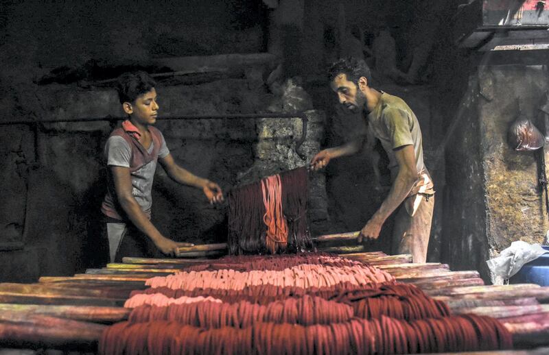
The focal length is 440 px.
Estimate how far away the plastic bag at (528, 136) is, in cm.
385.5
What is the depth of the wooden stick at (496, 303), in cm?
179.0
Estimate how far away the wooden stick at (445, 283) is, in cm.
210.4
